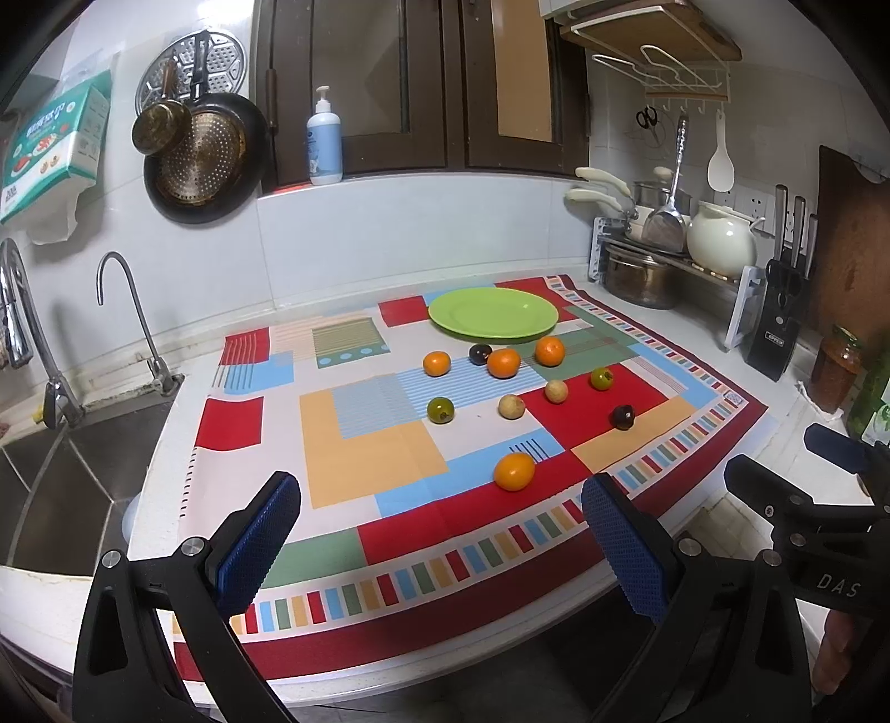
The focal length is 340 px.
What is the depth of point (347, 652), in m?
0.162
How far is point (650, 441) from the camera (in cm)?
31.2
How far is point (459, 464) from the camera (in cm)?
30.8
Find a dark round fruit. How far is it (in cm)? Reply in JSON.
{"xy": [480, 352], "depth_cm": 44.1}
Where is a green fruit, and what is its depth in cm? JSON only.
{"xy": [440, 410], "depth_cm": 34.6}
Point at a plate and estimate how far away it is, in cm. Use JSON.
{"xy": [493, 312], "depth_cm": 59.8}
